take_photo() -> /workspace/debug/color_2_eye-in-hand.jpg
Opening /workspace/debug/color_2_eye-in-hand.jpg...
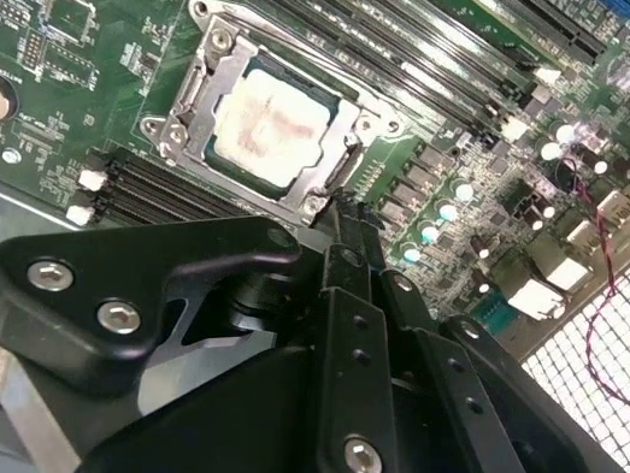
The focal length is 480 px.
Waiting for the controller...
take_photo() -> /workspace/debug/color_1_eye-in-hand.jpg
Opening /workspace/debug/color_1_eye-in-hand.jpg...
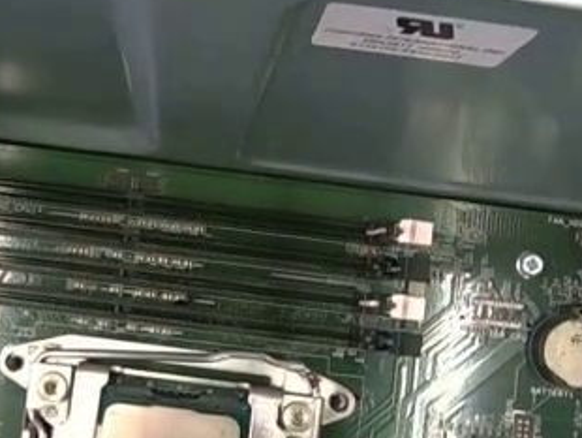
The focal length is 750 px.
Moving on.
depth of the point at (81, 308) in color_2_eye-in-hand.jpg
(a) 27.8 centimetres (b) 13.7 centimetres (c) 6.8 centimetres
(c)
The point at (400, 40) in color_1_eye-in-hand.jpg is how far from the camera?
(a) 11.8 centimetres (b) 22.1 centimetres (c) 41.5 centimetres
(a)
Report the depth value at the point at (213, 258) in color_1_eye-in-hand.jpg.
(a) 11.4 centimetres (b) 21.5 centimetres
(b)
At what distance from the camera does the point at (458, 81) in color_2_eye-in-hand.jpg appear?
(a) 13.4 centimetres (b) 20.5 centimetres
(b)
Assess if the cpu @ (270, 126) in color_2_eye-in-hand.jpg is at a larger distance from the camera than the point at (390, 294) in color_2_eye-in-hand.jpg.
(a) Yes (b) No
(a)
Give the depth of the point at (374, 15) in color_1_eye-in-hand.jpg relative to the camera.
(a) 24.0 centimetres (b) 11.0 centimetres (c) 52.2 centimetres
(b)
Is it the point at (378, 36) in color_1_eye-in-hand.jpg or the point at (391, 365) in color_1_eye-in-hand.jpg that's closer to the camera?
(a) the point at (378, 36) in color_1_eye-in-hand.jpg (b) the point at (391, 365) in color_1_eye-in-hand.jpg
(a)
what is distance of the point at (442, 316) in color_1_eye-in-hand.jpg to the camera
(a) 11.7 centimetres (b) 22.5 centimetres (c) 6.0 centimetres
(b)
